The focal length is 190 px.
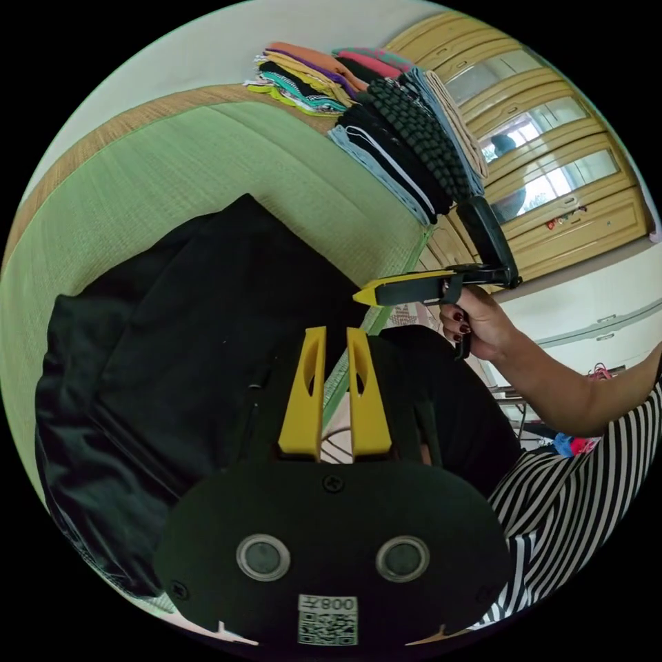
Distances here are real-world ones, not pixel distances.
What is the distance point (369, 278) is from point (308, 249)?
88mm

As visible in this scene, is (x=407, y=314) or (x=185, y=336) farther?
(x=407, y=314)

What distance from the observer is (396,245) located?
275mm

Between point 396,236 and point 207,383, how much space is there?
32.1 cm

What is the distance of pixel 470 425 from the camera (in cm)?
19.2

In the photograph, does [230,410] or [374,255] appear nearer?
[230,410]

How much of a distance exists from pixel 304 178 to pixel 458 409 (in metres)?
0.369

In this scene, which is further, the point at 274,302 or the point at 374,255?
the point at 374,255

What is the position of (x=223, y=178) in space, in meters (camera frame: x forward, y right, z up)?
(0.163, -0.132, 0.192)

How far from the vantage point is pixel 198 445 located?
4.39 inches

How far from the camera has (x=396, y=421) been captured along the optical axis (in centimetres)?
6.9

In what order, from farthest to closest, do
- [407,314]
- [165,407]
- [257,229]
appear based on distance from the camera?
[407,314], [257,229], [165,407]

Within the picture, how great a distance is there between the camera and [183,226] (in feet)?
0.421

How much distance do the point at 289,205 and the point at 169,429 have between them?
25.7 centimetres

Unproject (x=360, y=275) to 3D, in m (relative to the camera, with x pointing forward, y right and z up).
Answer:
(0.225, 0.034, 0.075)

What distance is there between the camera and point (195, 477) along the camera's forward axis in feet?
0.339

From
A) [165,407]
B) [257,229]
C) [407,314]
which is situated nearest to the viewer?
[165,407]

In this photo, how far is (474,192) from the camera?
26.0 cm

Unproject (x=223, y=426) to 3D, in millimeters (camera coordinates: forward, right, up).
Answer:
(124, -82, -67)

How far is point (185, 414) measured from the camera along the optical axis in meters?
0.113

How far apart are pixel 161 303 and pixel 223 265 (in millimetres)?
60

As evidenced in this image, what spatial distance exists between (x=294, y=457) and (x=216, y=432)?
99mm

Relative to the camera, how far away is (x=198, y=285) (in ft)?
0.427
